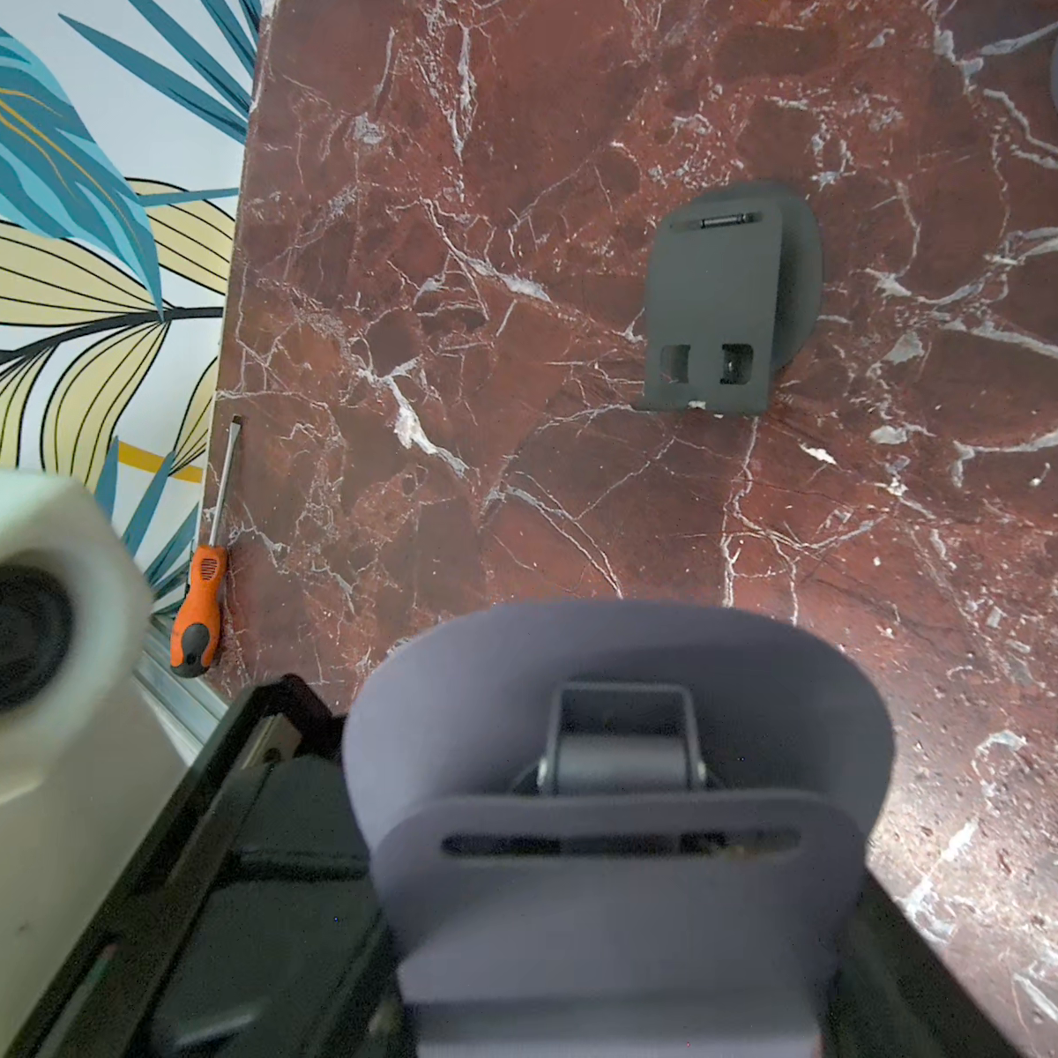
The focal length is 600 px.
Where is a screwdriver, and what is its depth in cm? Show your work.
Location: (198, 614)
Opposite edges: (188, 677), (240, 417)
Span in pixels = √((240 − 188)² + (677 − 417)²) = 265 px
Physical span ≈ 19.7 cm
Distance = focal length × physical span ÷ span in pixels = 600 × 19.7 ÷ 265 = 44.6 cm
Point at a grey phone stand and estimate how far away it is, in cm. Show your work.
Location: (739, 258)
Opposite edges: (645, 292), (818, 303)
Span in pixels = √((818 − 645)² + (303 − 292)²) = 173 px
Physical span ≈ 7.5 cm
Distance = focal length × physical span ÷ span in pixels = 600 × 7.5 ÷ 173 = 26.0 cm
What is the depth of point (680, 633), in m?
0.07
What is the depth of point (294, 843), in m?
0.11
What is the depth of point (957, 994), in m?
0.06
